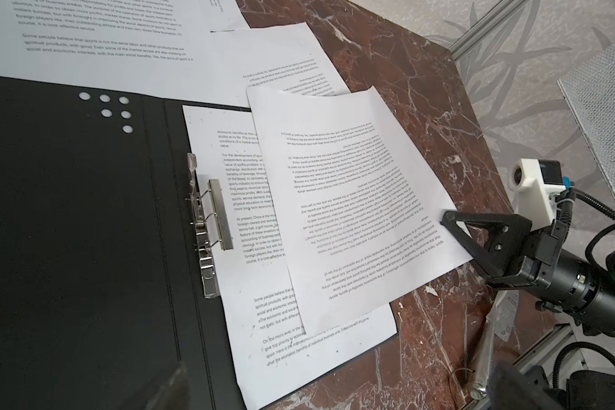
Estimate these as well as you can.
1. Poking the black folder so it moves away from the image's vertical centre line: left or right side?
right
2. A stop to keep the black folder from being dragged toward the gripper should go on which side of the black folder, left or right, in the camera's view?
right
